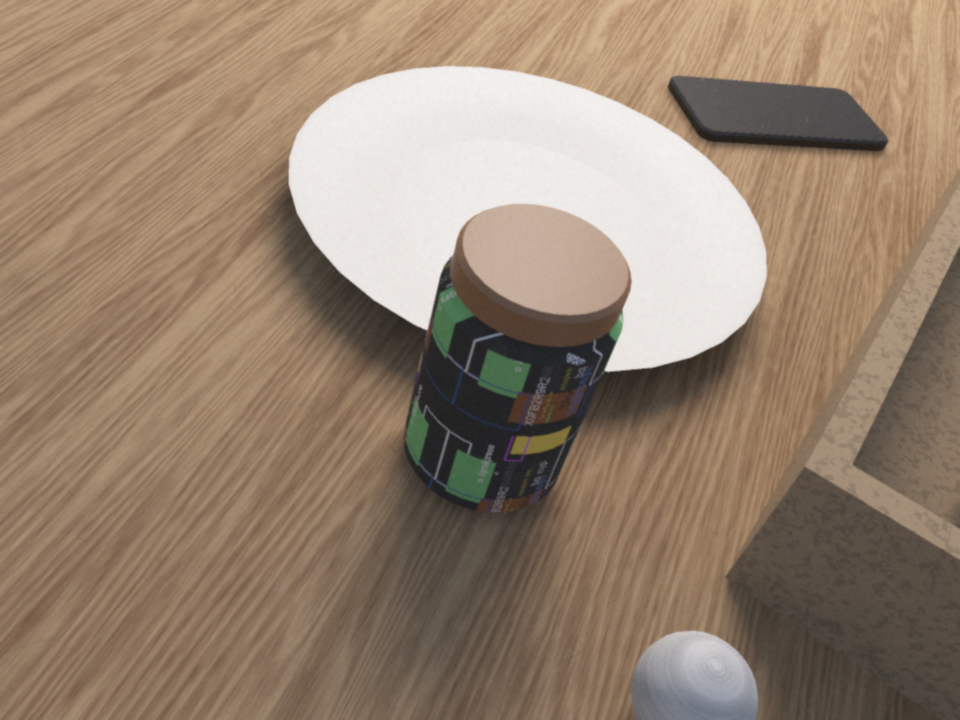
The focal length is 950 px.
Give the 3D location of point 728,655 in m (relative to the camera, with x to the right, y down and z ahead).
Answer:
(0.083, 0.099, 0.319)

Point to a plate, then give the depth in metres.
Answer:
(528, 145), 0.586 metres

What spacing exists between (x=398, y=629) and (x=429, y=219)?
0.241 meters

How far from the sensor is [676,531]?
404 millimetres

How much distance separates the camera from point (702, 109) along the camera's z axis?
0.658m

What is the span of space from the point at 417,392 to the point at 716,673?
0.149m

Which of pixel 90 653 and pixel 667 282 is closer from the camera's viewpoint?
pixel 90 653

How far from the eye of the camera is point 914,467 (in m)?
0.458

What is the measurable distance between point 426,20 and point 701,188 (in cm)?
24.9

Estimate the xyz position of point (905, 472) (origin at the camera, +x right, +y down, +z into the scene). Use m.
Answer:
(0.203, 0.054, 0.454)

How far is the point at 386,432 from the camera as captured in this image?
40.9cm

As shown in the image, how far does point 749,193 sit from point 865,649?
0.325 meters

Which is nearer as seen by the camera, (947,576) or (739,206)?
(947,576)

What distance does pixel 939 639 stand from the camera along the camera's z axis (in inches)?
13.67

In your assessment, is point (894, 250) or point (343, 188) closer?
point (343, 188)

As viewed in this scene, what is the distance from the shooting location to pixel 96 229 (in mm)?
460

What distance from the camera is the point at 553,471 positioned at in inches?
15.00

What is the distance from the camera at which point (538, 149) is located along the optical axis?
23.06 inches
